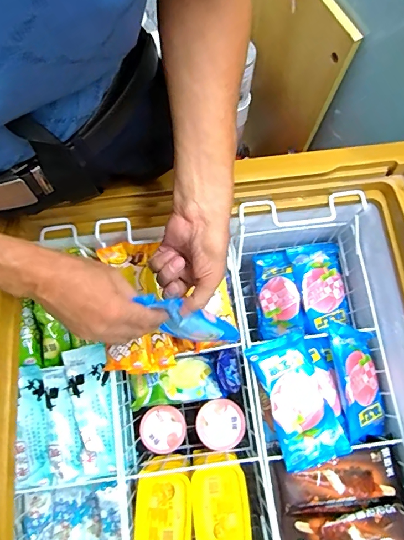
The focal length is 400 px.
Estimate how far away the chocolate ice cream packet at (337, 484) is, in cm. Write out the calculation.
Endpoints: (279, 491), (398, 474)
Actual span ≈ 18.4 cm
Span in the image = √((398 - 279)² + (491 - 474)²) = 120 px
Distance from the camera = focal length · actual span / span in the image = 400 · 18.4 / 120 = 61.3 cm
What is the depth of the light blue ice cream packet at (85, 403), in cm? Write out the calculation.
Endpoints: (82, 346), (105, 475)
Actual span ≈ 20.0 cm
Span in the image = √((105 - 82)² + (475 - 346)²) = 131 px
Distance from the camera = focal length · actual span / span in the image = 400 · 20.0 / 131 = 61.1 cm
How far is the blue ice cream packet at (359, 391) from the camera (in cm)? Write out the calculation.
Endpoints: (345, 324), (365, 441)
Actual span ≈ 18.9 cm
Span in the image = √((365 - 345)² + (441 - 324)²) = 119 px
Distance from the camera = focal length · actual span / span in the image = 400 · 18.9 / 119 = 63.5 cm
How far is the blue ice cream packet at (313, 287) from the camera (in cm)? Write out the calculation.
Endpoints: (301, 245), (323, 332)
Actual span ≈ 16.5 cm
Span in the image = √((323 - 301)² + (332 - 245)²) = 90 px
Distance from the camera = focal length · actual span / span in the image = 400 · 16.5 / 90 = 73.3 cm
